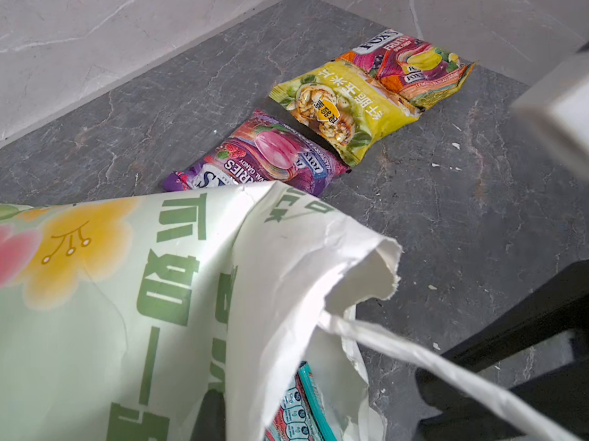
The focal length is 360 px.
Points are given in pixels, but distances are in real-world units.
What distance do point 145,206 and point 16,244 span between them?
0.183 feet

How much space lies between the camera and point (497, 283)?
1.190ft

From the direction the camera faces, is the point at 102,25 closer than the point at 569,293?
No

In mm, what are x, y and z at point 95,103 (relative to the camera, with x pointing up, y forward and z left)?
(144, 425, 262)

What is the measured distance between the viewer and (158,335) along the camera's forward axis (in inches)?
4.34

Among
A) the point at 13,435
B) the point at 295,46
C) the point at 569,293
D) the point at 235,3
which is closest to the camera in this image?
the point at 13,435

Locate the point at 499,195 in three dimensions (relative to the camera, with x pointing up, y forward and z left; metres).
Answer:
(0.026, 0.429, -0.211)

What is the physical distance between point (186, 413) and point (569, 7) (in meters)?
0.67

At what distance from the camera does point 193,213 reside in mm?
131

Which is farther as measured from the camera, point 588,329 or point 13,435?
point 588,329

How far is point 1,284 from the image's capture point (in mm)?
116

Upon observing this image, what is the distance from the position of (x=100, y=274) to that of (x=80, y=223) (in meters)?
0.03

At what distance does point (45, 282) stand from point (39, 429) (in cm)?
4.4

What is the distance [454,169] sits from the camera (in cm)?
44.3

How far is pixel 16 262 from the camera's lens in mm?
121

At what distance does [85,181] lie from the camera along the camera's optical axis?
355 millimetres

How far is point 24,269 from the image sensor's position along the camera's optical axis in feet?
0.39

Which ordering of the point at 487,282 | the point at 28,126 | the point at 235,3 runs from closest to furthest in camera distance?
the point at 487,282, the point at 28,126, the point at 235,3

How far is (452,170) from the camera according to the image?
1.448 ft

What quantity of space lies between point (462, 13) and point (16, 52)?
641 millimetres

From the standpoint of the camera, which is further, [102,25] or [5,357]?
[102,25]

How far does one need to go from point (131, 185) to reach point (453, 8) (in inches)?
22.22

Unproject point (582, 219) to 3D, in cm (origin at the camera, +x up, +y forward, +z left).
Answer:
(0.1, 42.3, -28.3)
